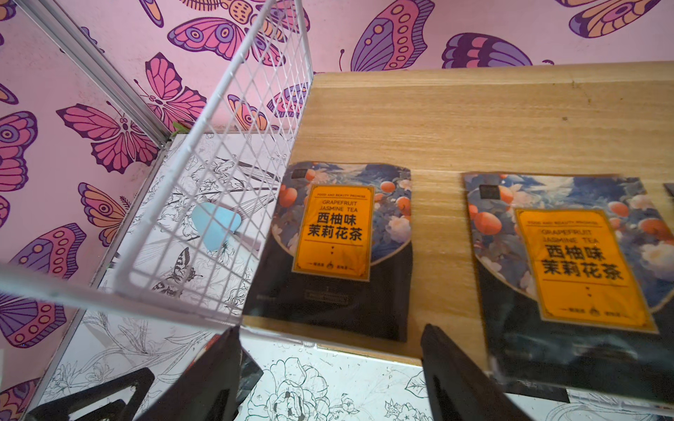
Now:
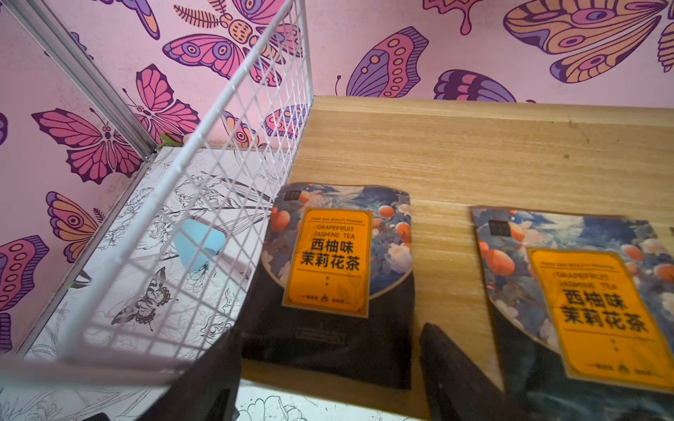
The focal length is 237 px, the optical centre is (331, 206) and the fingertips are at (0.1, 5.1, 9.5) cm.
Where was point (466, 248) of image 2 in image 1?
[456, 211]
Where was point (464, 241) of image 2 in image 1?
[455, 206]
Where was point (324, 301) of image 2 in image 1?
[330, 267]
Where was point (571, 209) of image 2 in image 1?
[563, 171]
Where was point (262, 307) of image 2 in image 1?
[273, 274]
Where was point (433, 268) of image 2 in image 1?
[424, 231]
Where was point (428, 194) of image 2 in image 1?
[423, 163]
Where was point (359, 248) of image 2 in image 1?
[361, 220]
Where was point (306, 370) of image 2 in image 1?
[315, 325]
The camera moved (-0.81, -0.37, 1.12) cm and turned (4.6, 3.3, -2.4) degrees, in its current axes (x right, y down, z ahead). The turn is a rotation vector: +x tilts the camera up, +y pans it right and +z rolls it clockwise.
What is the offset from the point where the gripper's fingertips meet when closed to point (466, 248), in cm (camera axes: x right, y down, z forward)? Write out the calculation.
In image 1: (456, 211)
Lens distortion: small
Corrected for the turn = (456, 211) rotated by (-4.6, -3.3, 2.4) degrees = (439, 235)
Disparity in x = 439 - 466 = -27 px
Pixels from centre = 439 - 331 = 108 px
Depth = (focal length * move right - pixels from centre * move ahead) / disparity = (237 * (-0.81) - 108 * 1.12) / (-27) = (-191.97 - 120.96) / (-27) = -312.93 / (-27) = 11.6 cm
Right of the camera ≈ 6.6 cm
Down from the camera ≈ 1.9 cm
From the fingertips = (right, down, depth) - fingertips = (6.6, 1.9, 11.6) - (0.1, 5.1, 9.5) = (6.5, -3.2, 2.1) cm
Between the fingers? no
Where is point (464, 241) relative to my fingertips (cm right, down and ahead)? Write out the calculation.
In image 1: (455, 206)
Lens distortion: small
Corrected for the turn = (455, 206) rotated by (-4.6, -3.3, 2.4) degrees = (438, 230)
Disparity in x = 438 - 464 = -26 px
Pixels from centre = 438 - 331 = 107 px
Depth = (focal length * move right - pixels from centre * move ahead) / disparity = (237 * (-0.81) - 107 * 1.12) / (-26) = (-191.97 - 119.84) / (-26) = -311.81 / (-26) = 12.0 cm
Right of the camera = (x - centre x) * depth / focal length = (464 - 331) * 12.0 / 237 = 6.7 cm
Down from the camera = (y - centre y) * depth / focal length = (241 - 206) * 12.0 / 237 = 1.8 cm
From the fingertips = (right, down, depth) - fingertips = (6.7, 1.8, 12.0) - (0.1, 5.1, 9.5) = (6.6, -3.3, 2.5) cm
Between the fingers? no
